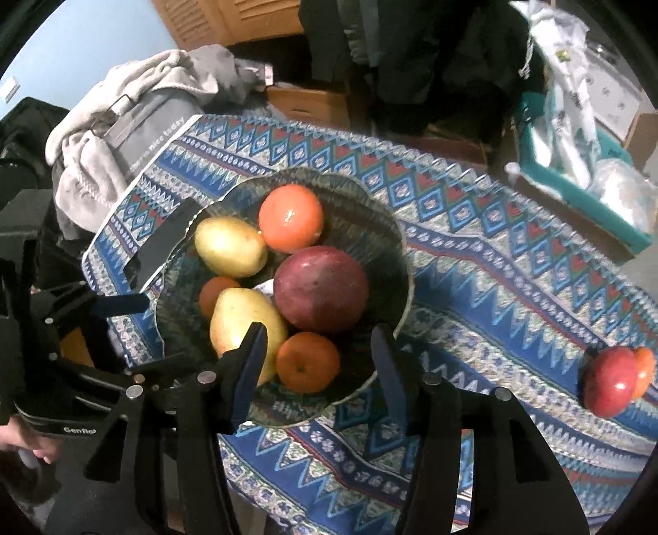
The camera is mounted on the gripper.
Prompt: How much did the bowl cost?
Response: The photo can't tell me what the bowl cost.

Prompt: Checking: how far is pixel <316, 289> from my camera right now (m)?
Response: 0.177

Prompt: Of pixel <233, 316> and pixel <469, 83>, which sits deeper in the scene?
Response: pixel <469, 83>

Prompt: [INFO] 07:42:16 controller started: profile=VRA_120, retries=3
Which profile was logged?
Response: The logged profile is VRA_120.

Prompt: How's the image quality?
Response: Slightly soft, with dim edges

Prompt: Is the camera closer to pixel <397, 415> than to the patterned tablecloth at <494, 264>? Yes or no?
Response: yes

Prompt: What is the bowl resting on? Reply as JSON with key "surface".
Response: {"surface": "patterned cloth"}

